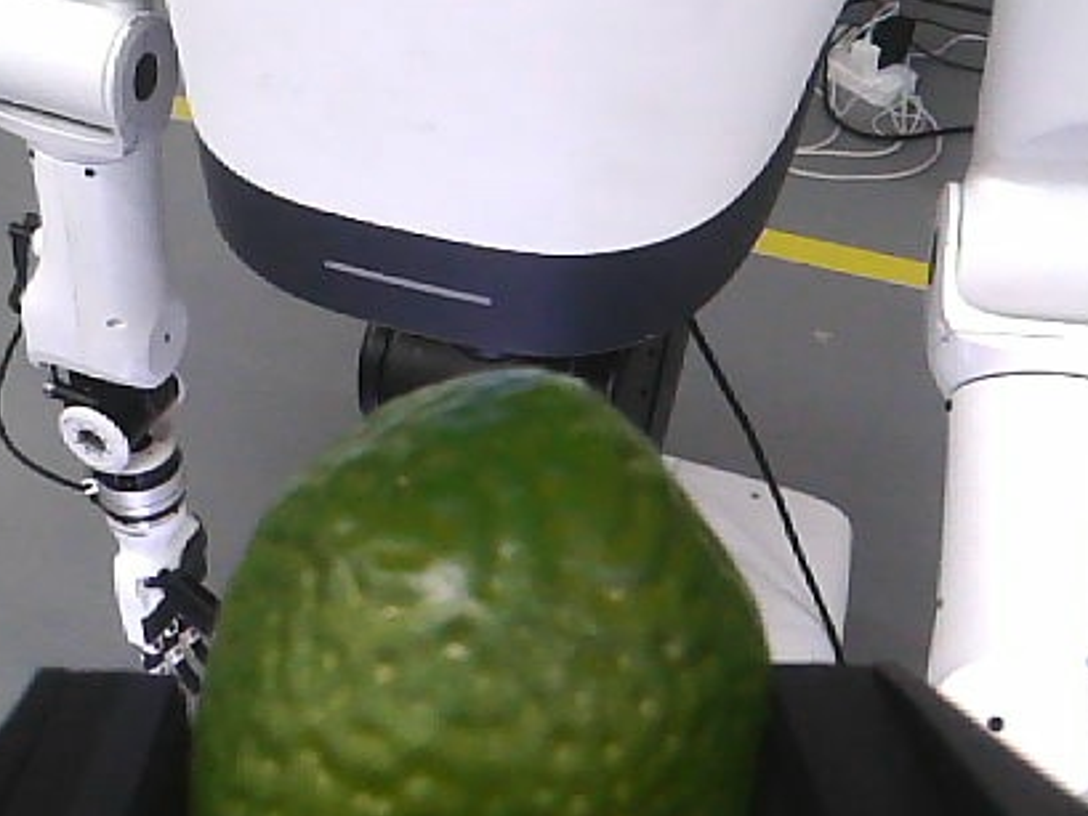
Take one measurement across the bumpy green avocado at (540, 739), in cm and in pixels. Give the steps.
Physical span ≈ 4.8 cm
Edges: (195, 719), (755, 753)
Apparent span = sqrt((755 - 195)^2 + (753 - 719)^2) = 561 px
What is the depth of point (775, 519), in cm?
109.1
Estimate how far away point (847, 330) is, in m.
1.71
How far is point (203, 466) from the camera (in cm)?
156.4
